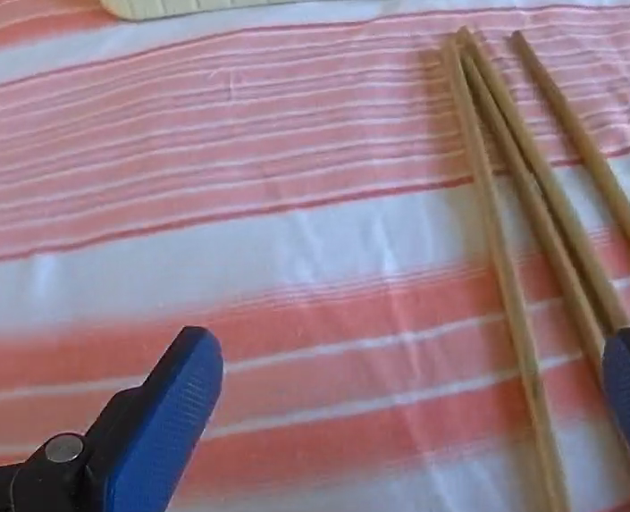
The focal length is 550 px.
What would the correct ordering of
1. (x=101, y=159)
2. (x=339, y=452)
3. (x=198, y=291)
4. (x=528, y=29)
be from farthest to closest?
(x=528, y=29), (x=101, y=159), (x=198, y=291), (x=339, y=452)

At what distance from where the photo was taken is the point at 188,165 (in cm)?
17.7

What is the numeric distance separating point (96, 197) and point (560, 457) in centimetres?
15.9

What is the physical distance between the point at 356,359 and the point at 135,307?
0.065 meters

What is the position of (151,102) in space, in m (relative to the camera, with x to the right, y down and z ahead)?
(-0.061, -0.054, 0.190)

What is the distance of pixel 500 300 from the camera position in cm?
15.0

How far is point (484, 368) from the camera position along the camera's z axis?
0.141m

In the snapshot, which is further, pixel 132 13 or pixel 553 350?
pixel 132 13

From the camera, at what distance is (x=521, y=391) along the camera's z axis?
0.137m

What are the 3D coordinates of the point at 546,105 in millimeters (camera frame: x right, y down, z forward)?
(83, -54, 182)

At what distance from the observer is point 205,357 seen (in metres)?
0.114

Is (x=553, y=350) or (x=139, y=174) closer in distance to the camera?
(x=553, y=350)

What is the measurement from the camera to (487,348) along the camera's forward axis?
0.471 feet

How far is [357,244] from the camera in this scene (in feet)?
0.528

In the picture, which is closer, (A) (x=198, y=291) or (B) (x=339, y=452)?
(B) (x=339, y=452)

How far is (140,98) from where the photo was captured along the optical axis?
0.628 ft

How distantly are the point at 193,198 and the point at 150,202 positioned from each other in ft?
0.048

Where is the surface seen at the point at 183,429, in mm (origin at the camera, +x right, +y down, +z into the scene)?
(-26, 33, 100)

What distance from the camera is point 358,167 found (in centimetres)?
17.3

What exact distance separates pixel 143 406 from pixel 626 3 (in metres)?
0.256

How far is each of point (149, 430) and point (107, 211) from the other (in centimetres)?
10.1

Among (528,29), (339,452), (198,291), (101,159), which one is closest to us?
(339,452)
